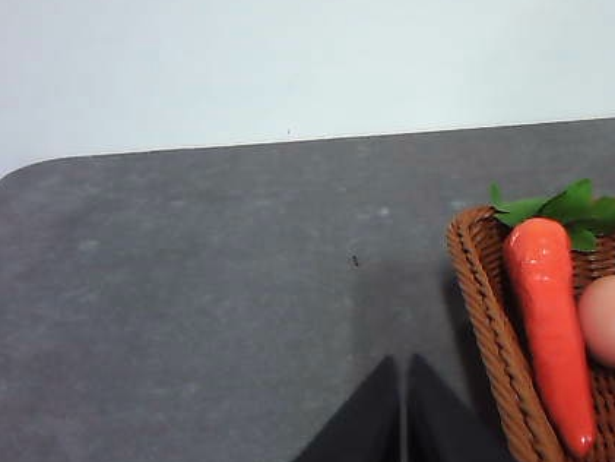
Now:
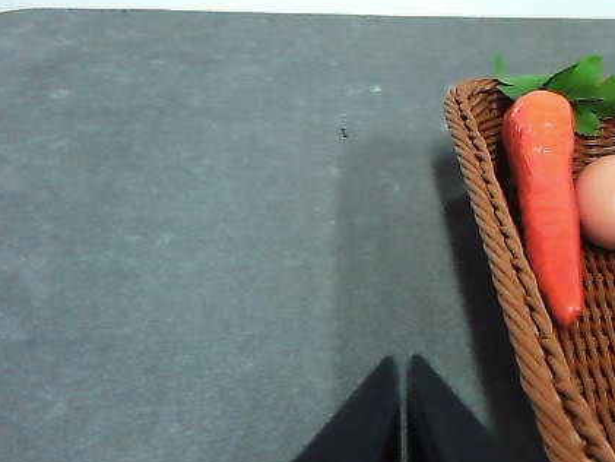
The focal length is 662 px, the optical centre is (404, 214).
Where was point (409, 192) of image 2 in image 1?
[421, 319]
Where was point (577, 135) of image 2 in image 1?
[577, 252]
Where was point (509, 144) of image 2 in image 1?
[510, 270]
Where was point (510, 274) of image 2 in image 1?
[517, 418]
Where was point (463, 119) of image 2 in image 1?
[464, 252]
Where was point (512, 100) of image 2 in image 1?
[509, 227]
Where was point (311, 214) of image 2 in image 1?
[329, 350]
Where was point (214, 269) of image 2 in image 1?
[238, 418]
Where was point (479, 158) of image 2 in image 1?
[482, 294]
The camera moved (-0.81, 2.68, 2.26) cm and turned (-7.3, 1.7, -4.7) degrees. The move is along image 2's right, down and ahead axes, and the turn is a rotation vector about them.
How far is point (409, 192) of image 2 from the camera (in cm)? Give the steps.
In image 1: (421, 319)
Lens distortion: small
Without the rotation = (421, 319) rotated by (7.3, -1.7, 4.7) degrees = (396, 234)
Shift in y = 234 − 192 = 42 px
Pixels from centre = 234 − 214 = 20 px
Depth = (focal length × move down − pixels from centre × move ahead) / shift = (662 × 2.68 − 20 × 2.26) / 42 = (1774.16 − 45.2) / 42 = 1728.96 / 42 = 41.2 cm
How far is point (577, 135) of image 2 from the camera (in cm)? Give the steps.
In image 1: (577, 252)
Lens distortion: small
Without the rotation = (577, 252) rotated by (7.3, -1.7, 4.7) degrees = (556, 181)
Shift in y = 181 − 135 = 46 px
Pixels from centre = 181 − 214 = -33 px
Depth = (focal length × move down − pixels from centre × move ahead) / shift = (662 × 2.68 − (-33) × 2.26) / 46 = (1774.16 − (-74.58)) / 46 = 1848.74 / 46 = 40.2 cm
